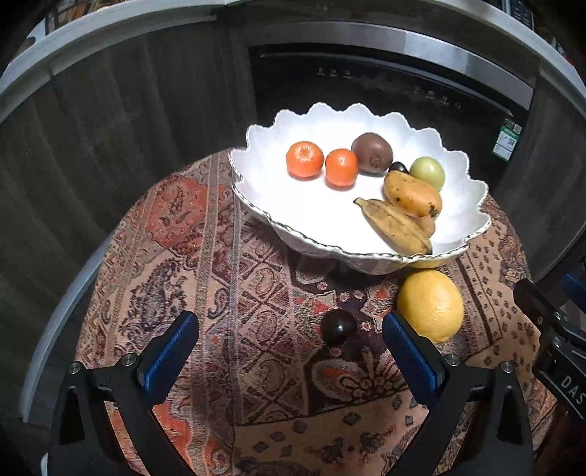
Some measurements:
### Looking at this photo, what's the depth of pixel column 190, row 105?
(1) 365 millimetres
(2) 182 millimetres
(1)

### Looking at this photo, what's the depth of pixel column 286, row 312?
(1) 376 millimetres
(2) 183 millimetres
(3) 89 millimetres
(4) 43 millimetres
(2)

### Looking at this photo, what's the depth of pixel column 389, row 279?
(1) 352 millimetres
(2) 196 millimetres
(2)

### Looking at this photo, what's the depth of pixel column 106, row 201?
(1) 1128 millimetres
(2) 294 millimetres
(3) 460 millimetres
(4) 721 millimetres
(2)

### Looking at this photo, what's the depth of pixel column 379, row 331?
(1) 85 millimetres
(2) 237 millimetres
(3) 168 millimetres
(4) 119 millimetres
(3)

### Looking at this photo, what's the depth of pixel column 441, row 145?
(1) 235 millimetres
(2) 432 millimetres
(1)

